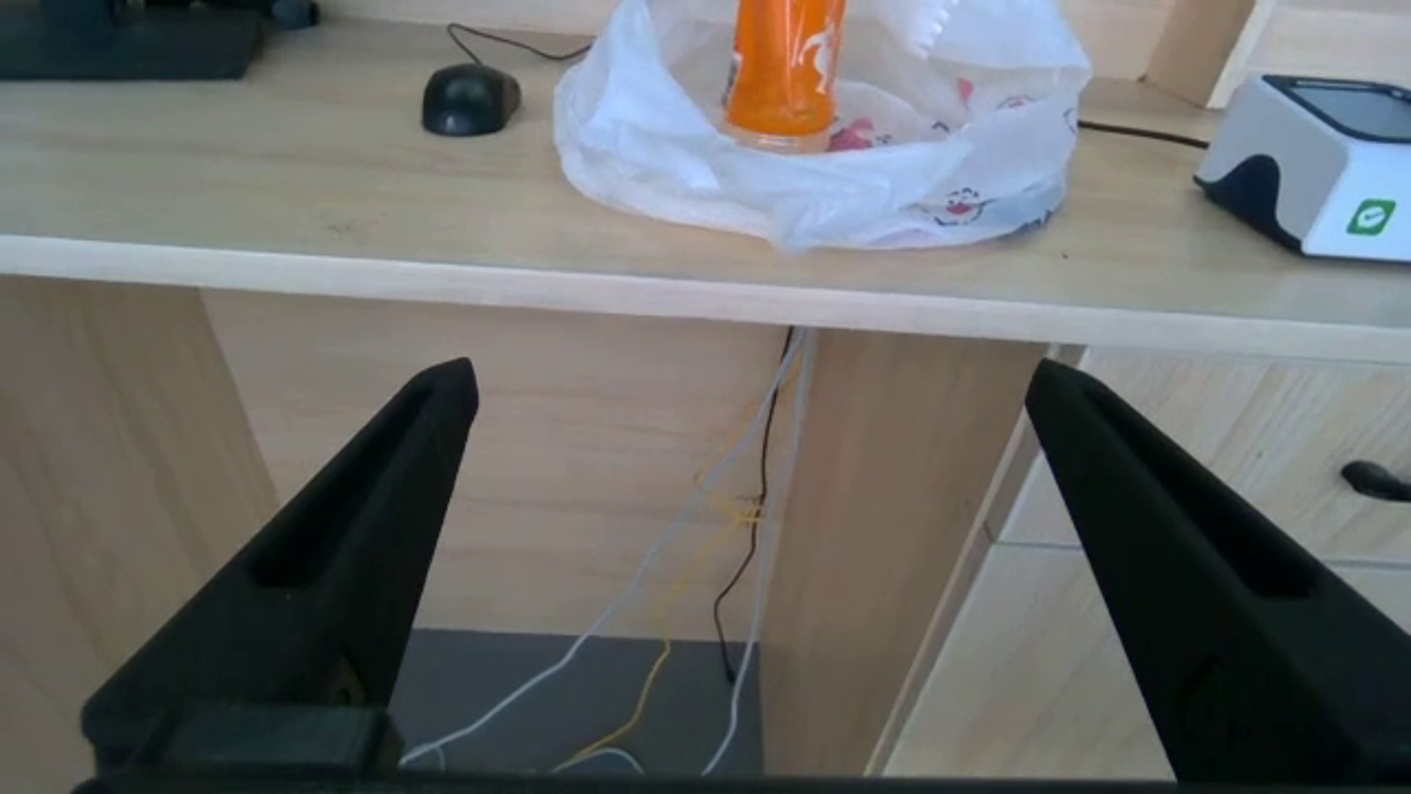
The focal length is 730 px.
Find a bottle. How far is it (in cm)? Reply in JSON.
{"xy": [761, 95], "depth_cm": 41.2}
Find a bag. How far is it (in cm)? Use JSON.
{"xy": [938, 173], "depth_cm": 29.5}
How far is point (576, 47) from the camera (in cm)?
63.0
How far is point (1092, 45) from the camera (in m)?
0.70
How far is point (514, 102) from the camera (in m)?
0.47
